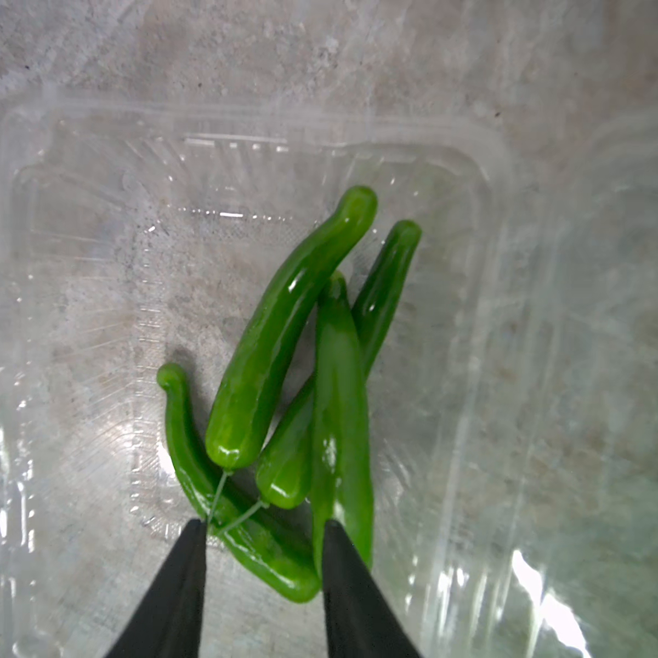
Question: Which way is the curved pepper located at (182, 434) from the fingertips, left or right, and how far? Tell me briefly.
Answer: Just about 39 mm left.

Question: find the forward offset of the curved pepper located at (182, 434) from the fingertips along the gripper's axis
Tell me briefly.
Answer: Approximately 54 mm.

